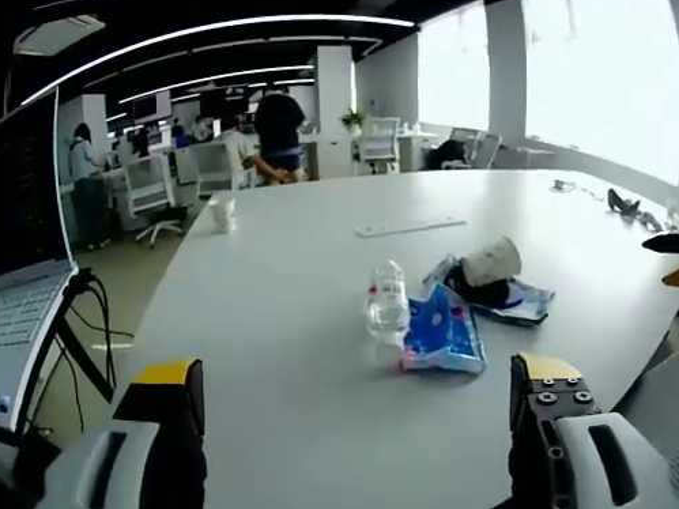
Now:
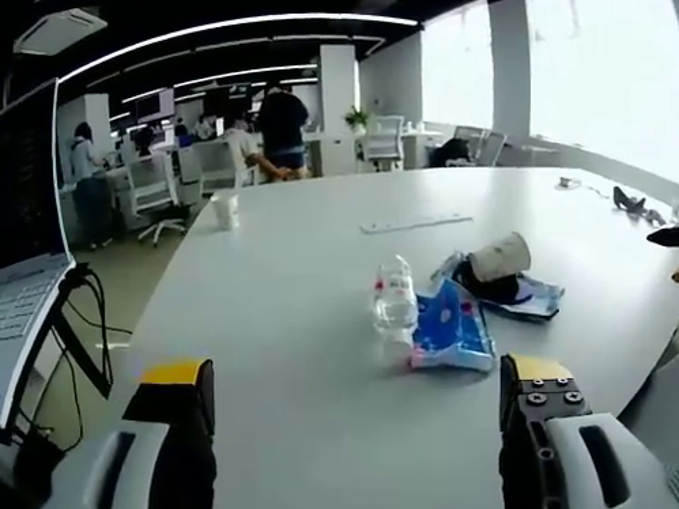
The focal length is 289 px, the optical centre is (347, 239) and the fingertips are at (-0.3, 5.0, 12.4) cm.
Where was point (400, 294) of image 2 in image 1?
[393, 299]
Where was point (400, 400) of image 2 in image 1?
[393, 401]
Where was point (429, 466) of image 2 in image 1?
[419, 462]
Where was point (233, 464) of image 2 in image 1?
[227, 461]
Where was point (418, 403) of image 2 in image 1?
[410, 404]
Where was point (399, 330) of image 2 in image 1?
[391, 333]
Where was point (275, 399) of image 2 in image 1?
[269, 398]
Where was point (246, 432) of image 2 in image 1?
[240, 430]
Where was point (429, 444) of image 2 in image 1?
[419, 442]
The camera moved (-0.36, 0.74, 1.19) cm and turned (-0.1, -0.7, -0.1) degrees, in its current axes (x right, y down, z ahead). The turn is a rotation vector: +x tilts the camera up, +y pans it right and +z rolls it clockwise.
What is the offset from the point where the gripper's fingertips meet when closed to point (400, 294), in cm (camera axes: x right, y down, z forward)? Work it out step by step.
Match in image 1: (393, 299)
Lens distortion: small
Corrected for the turn = (393, 299) rotated by (0.1, 0.7, 0.1) degrees = (397, 299)
Parallax in y = 299 - 294 = 5 px, too small to triangulate
Depth by eye ≈ 34.2 cm
Right of the camera ≈ 6.4 cm
Down from the camera ≈ 6.7 cm
Offset = (right, down, depth) - fingertips = (6.4, 6.7, 34.2) - (-0.3, 5.0, 12.4) = (6.7, 1.7, 21.8) cm
Between the fingers? no
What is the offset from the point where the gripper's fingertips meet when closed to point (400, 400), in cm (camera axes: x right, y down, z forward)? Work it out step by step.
Match in image 1: (393, 401)
Lens distortion: too large to triangulate
Depth by eye ≈ 25.8 cm
Right of the camera ≈ 5.4 cm
Down from the camera ≈ 16.4 cm
Offset = (right, down, depth) - fingertips = (5.4, 16.4, 25.8) - (-0.3, 5.0, 12.4) = (5.7, 11.4, 13.4) cm
Between the fingers? no
